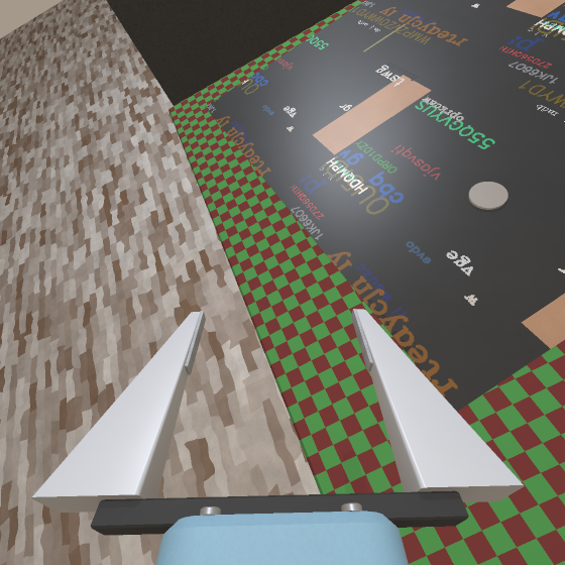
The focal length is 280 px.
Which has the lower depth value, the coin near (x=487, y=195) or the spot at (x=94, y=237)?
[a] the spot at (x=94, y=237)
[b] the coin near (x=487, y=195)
b
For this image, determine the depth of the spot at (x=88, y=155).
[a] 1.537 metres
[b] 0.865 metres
a
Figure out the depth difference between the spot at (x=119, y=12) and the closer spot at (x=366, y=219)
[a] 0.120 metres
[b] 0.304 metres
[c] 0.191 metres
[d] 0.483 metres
c
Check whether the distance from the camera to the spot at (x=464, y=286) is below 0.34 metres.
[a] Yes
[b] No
a
